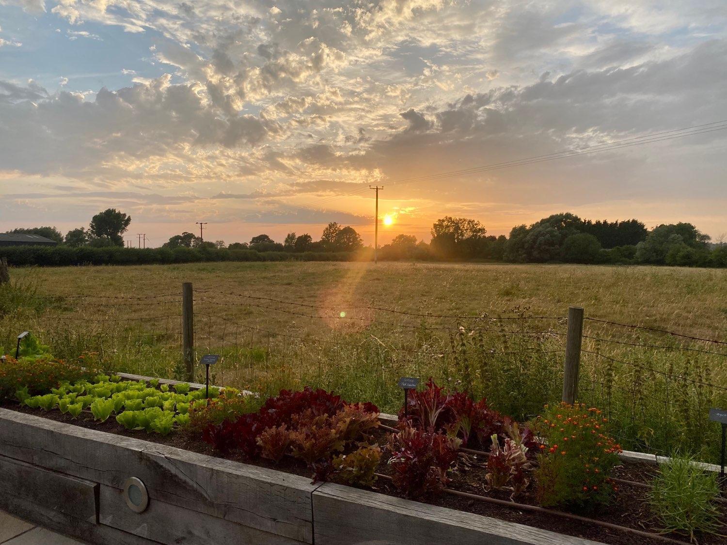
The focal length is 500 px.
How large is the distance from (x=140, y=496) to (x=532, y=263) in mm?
63627

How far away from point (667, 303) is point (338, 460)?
53.2ft

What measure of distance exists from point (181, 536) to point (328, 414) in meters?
1.10

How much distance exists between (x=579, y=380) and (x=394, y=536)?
3.16 metres

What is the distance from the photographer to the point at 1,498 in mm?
3674

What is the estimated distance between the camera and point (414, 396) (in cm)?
350

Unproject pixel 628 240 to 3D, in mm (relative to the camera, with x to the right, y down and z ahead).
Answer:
(40441, -4949, 75688)

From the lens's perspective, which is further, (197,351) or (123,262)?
(123,262)

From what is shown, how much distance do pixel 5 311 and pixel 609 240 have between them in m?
79.7

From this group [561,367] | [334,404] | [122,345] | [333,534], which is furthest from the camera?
[122,345]

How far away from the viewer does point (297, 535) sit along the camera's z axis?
2502mm

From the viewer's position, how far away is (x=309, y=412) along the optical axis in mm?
3207

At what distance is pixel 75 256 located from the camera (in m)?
44.0

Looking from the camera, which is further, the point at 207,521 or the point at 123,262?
the point at 123,262

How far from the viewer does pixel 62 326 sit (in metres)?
8.41

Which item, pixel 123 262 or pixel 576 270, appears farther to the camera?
pixel 123 262

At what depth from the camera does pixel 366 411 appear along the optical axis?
340 cm

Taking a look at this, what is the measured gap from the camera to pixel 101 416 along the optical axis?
363 centimetres

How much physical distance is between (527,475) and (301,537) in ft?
4.18

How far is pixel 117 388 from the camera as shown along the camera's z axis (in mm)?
4285

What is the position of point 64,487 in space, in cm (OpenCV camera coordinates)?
(-199, 143, 330)

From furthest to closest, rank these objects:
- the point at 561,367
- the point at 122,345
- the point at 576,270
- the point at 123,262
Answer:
the point at 123,262 → the point at 576,270 → the point at 122,345 → the point at 561,367

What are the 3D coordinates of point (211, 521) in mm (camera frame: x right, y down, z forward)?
(-837, 1371, 2729)
